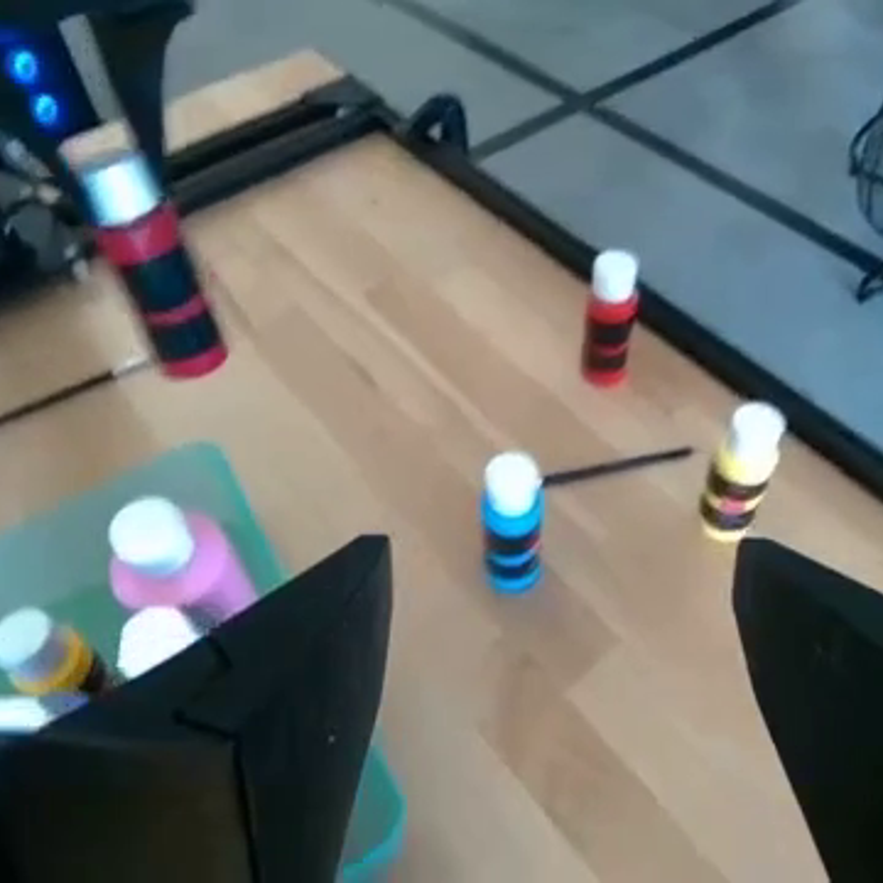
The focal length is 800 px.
> To correct an aim that landed on the small red-labelled paint bottle near 611,305 when the big pink bottle near 175,567 was the target, which way in the image should it move, right or left?
A) right B) left
B
> Which of the white cap near 148,528 or the small red-labelled paint bottle near 611,305 would a ball rolled straight from the camera at constant speed take longer to hit, if aimed at each in turn?
A) the small red-labelled paint bottle B) the white cap
A
> Suppose the picture were reflected as in a mirror. Where would the small red-labelled paint bottle near 611,305 sit relative to the gripper, right or left?
A) right B) left
B
> Does the big pink bottle near 175,567 fall short of being as far from the camera as the small red-labelled paint bottle near 611,305?
A) yes B) no
A
> To crop the big pink bottle near 175,567 out of the photo while keeping the small red-labelled paint bottle near 611,305, which edge should you trim from: top or bottom?
A) bottom B) top
A
> If the gripper moved sideways into the big pink bottle near 175,567, which side of the gripper, right or left, would trail behind the contact, as the camera sees it?
A) right B) left
A
